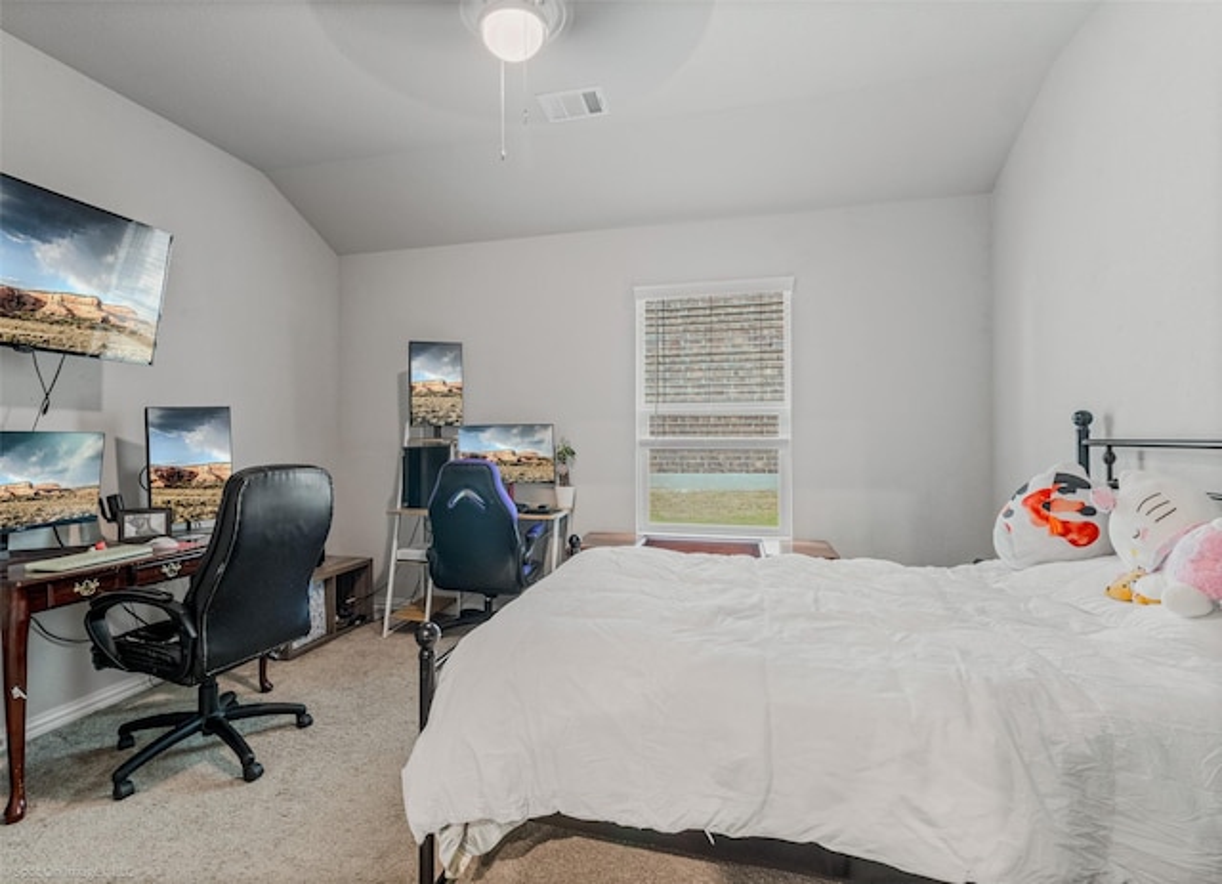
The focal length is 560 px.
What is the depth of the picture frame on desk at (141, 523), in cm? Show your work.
Endpoints: (117, 525), (171, 522)
Actual size ≈ 24.4 cm
Size in the image = sqrt((171 - 117)^2 + (525 - 522)^2) = 54 px
Distance from the camera = focal length * actual size / size in the image = 560 * 24.4 / 54 = 253.0 cm
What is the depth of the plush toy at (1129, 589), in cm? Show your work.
Endpoints: (1104, 592), (1159, 599)
Actual size ≈ 14.7 cm
Size in the image = sqrt((1159 - 1104)^2 + (599 - 592)^2) = 55 px
Distance from the camera = focal length * actual size / size in the image = 560 * 14.7 / 55 = 149.7 cm
